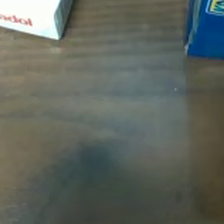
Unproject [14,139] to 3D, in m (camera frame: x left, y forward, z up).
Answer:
(0.039, 0.196, -0.011)

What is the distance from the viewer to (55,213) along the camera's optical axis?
184 millimetres

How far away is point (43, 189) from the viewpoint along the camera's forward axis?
18.8 cm

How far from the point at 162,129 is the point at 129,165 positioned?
0.068ft

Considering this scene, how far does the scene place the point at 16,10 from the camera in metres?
0.20

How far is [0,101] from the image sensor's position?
20.3cm

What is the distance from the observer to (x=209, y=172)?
188 mm

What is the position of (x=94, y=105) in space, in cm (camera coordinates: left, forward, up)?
(0.7, 20.0, 0.3)

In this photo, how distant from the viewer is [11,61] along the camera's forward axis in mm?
210

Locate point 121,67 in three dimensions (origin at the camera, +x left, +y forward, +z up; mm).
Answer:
(-5, 208, 20)

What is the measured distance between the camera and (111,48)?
0.21 metres

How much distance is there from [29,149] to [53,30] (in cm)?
5.3

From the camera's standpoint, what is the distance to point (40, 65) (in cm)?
20.9

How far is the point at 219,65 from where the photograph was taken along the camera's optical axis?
0.21 metres
